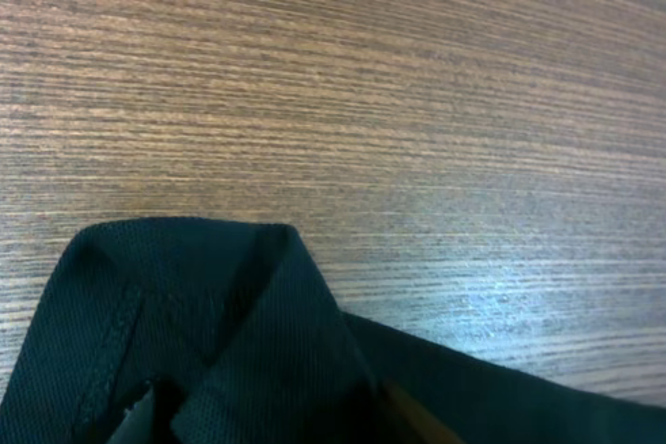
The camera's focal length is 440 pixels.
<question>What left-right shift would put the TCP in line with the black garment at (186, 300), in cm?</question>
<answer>left: 1.8 centimetres</answer>
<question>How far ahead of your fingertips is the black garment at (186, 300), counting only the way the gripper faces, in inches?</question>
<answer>0.5 inches</answer>
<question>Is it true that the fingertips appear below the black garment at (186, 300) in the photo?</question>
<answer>yes</answer>
